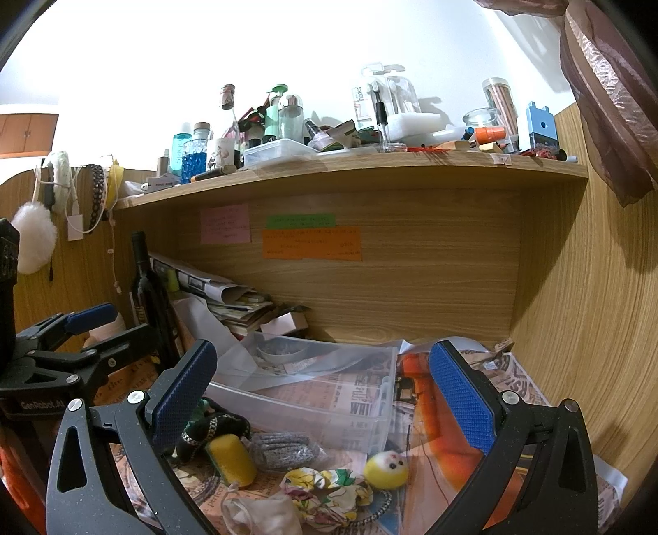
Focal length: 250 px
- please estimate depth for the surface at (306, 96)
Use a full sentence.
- As far as I can tell, the surface at (306, 96) is 44.4 cm from the camera.
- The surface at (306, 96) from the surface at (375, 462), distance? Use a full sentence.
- The surface at (306, 96) and the surface at (375, 462) are 62.6 cm apart.
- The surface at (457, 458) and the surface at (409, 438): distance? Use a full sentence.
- Going straight from the surface at (457, 458) to the surface at (409, 438) covers 7.6 cm.
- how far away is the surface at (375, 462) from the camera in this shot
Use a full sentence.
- The range from the camera to the surface at (375, 462) is 20.7 cm.
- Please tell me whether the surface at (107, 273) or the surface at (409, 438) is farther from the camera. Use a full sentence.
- For the surface at (107, 273) versus the surface at (409, 438), the deeper object is the surface at (107, 273).
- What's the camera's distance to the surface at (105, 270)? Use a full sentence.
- From where the picture was taken, the surface at (105, 270) is about 37.6 cm away.
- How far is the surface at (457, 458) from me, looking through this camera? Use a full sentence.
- The surface at (457, 458) lies at roughly 21.7 cm from the camera.
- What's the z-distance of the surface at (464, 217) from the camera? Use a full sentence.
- The estimated depth of the surface at (464, 217) from the camera is 40.1 cm.
